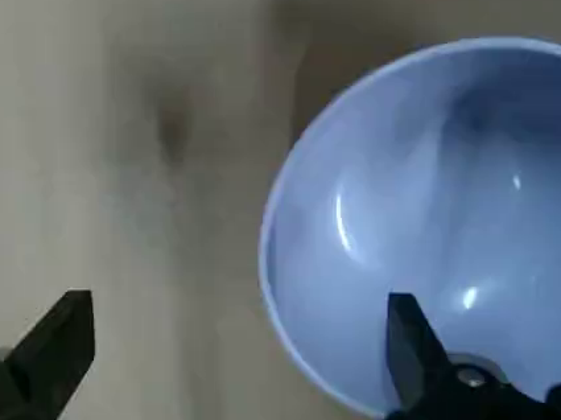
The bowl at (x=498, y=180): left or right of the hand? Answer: Right.
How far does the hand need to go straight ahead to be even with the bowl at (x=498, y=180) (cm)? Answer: 4.8 cm.
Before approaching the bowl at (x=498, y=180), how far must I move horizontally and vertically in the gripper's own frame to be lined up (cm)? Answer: 9.6 cm right and 2.7 cm up.
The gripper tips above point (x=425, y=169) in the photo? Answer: No.
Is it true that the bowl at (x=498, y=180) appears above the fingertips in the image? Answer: Yes.
